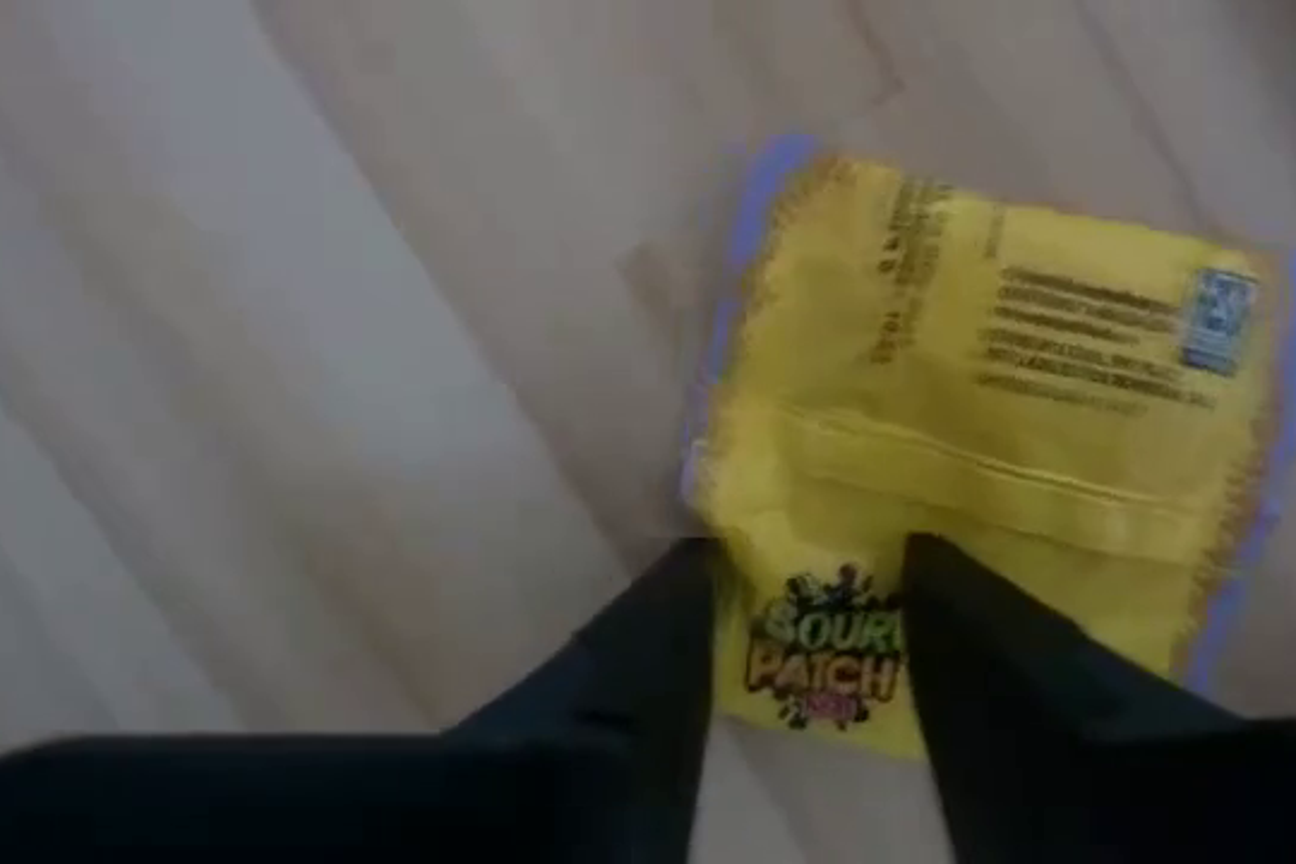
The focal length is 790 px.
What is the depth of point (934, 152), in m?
0.102
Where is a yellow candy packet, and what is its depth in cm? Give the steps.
Pixel: (994, 411)
Endpoints: (708, 416), (1240, 544)
Size in pixels = √((1240 − 708)² + (544 − 416)²) = 547 px
Real size ≈ 7.1 cm
Depth = focal length × real size ÷ size in pixels = 790 × 7.1 ÷ 547 = 10.3 cm
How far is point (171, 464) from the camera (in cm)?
10.1
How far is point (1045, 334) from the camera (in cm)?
9.5
